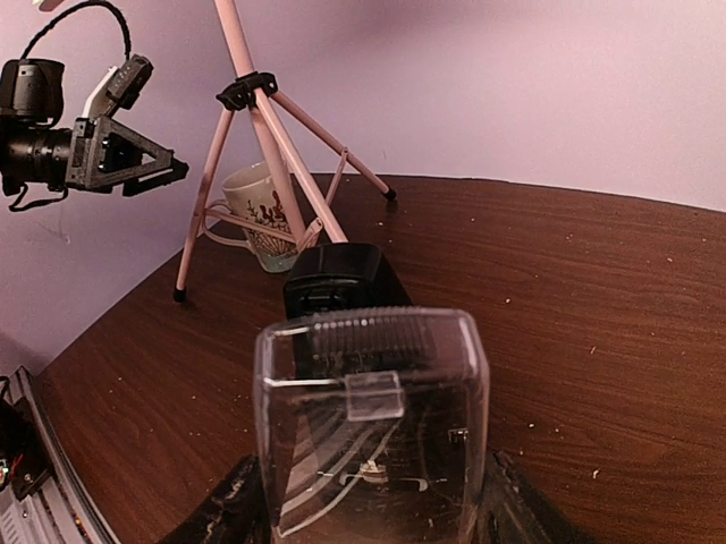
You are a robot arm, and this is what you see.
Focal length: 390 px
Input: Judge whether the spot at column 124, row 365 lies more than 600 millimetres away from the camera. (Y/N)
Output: N
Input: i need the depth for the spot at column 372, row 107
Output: ~679 millimetres
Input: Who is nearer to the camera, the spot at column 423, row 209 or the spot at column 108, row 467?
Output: the spot at column 108, row 467
